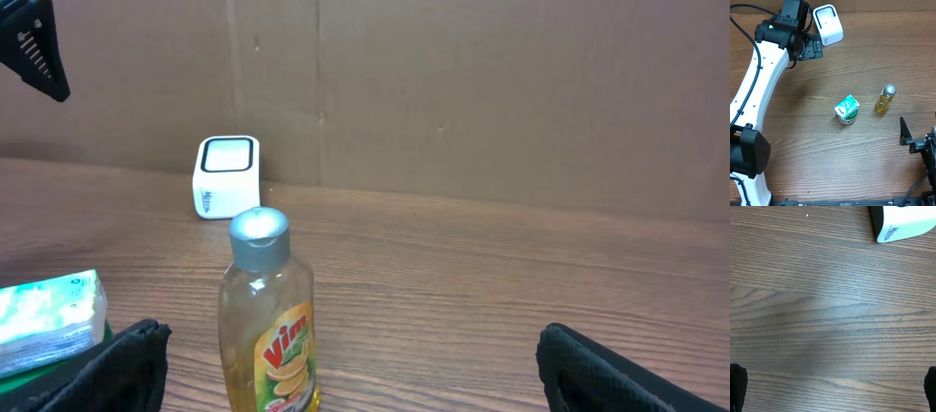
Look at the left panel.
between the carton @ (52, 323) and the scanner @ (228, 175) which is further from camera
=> The scanner
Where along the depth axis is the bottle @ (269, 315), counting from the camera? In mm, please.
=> 199 mm
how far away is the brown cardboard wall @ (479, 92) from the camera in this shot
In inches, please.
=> 21.6 in
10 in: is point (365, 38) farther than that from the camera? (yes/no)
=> Yes
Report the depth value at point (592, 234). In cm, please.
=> 52.5 cm
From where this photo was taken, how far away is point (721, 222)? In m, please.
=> 0.569 m
